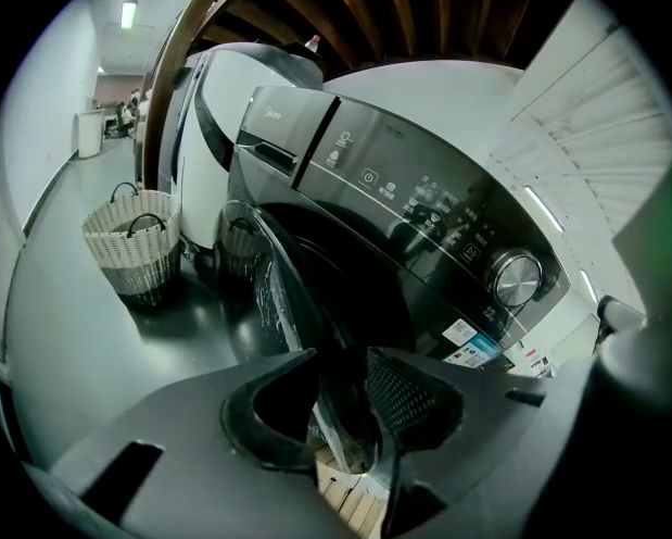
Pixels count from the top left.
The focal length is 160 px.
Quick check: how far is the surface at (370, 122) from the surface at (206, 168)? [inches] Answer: 23.6
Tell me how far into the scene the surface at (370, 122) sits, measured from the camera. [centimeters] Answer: 14.1
